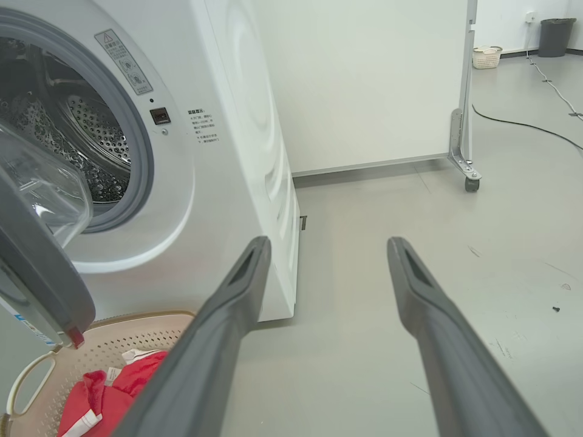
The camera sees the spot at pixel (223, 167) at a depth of 45 cm.
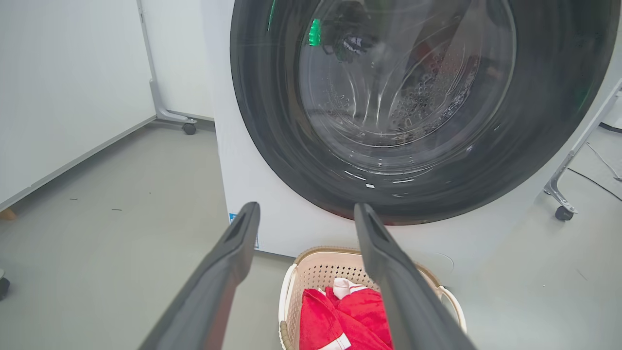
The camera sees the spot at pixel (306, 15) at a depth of 30 cm.
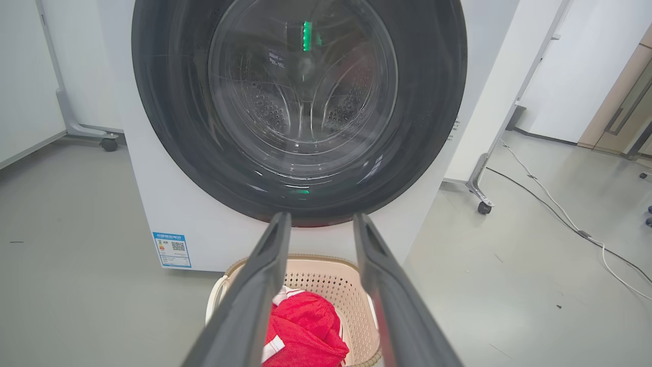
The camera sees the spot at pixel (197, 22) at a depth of 31 cm.
